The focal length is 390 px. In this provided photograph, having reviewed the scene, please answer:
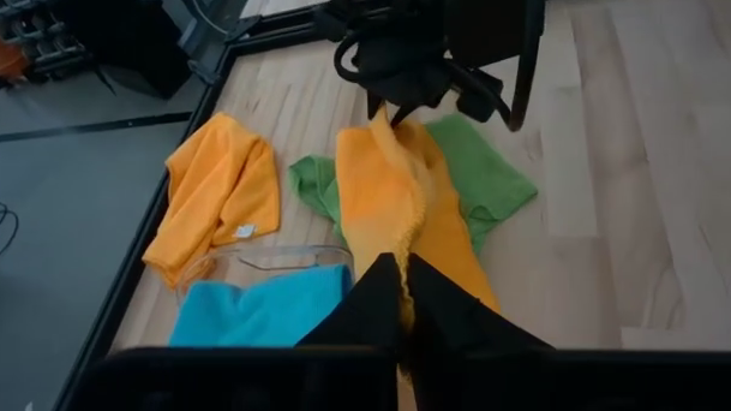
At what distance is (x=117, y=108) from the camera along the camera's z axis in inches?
94.31

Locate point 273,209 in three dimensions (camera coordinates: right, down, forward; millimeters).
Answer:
(-112, 5, 472)

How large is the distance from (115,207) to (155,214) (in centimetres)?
170.8

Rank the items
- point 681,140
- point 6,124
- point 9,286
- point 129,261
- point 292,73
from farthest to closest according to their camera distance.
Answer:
point 6,124
point 9,286
point 292,73
point 129,261
point 681,140

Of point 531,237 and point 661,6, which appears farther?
point 661,6

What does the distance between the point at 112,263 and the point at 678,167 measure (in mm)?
2000

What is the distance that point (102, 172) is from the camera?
6.916ft

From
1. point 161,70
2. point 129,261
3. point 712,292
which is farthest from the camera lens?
point 161,70

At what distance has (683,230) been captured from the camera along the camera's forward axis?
0.327 meters

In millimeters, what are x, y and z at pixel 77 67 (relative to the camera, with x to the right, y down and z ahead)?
(-1979, -945, 2665)

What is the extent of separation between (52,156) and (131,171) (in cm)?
71.5

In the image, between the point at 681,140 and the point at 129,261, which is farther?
the point at 129,261

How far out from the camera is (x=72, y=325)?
63.35 inches

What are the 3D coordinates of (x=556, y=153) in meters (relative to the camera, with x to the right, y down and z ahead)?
(0.199, -0.054, 0.401)

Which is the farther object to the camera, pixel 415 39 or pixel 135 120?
pixel 135 120

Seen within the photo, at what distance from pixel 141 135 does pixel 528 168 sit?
2313 mm

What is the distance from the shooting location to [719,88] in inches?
15.00

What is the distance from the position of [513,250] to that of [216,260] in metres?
0.332

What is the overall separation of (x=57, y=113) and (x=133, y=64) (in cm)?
93.9

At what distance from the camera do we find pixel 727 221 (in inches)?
12.58

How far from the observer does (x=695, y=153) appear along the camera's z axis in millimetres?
357

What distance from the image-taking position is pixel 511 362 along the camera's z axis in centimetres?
4.3

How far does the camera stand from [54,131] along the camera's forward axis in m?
2.481
